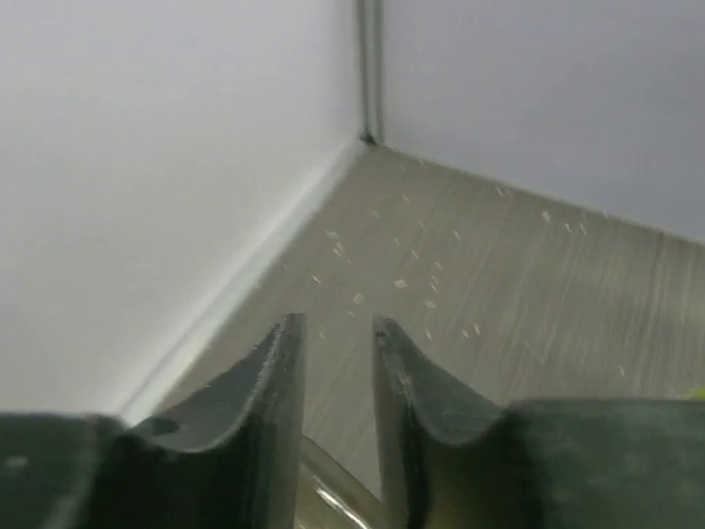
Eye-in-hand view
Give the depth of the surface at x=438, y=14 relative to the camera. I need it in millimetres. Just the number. 653
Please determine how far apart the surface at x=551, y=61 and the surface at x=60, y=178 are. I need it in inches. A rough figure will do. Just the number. 21
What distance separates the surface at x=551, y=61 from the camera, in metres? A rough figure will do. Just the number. 0.63
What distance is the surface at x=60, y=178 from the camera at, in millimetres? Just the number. 401
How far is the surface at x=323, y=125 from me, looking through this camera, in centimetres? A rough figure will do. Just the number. 72
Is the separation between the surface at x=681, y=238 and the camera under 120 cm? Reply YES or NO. YES.
